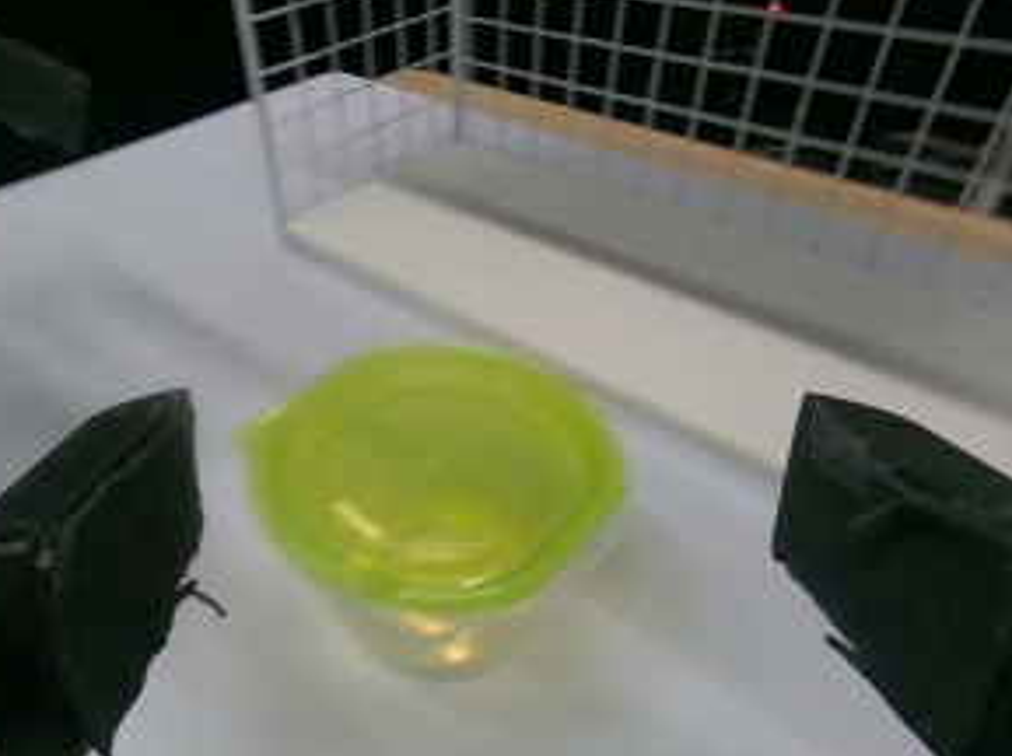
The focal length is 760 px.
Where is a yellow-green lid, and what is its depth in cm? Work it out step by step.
Pixel: (435, 463)
Opposite edges: (253, 479), (621, 479)
Size in the image = 621 - 253 = 368 px
True size ≈ 10.3 cm
Depth = focal length * true size / size in the image = 760 * 10.3 / 368 = 21.3 cm
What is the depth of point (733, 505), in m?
0.281
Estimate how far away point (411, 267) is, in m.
0.394
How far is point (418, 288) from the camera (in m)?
0.378
